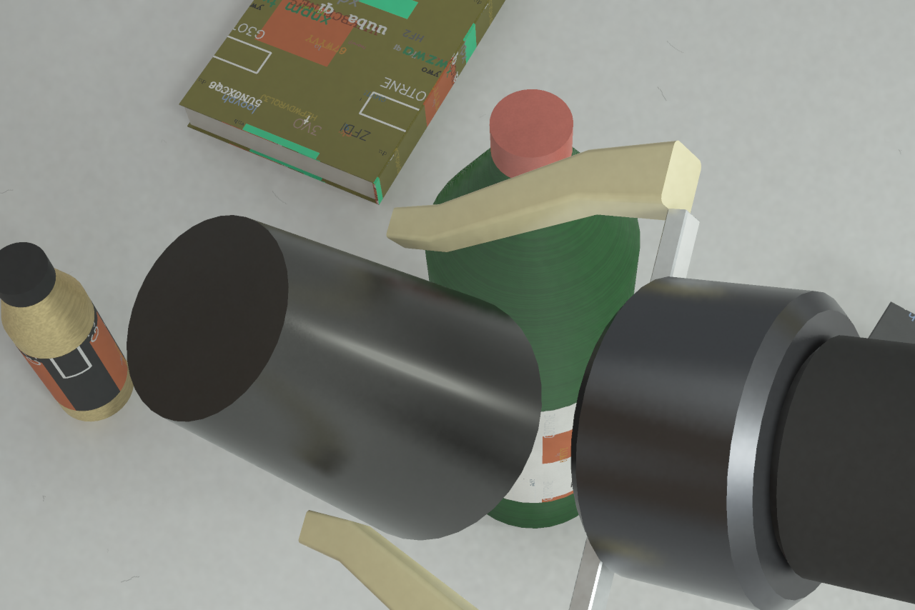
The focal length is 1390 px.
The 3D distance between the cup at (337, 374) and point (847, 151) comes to 57 cm.
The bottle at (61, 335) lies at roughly 71 cm from the camera.
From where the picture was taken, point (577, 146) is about 86 cm away.
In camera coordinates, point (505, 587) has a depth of 73 cm.
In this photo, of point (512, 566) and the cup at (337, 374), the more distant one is point (512, 566).
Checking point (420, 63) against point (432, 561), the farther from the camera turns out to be point (420, 63).
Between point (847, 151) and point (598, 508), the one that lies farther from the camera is point (847, 151).
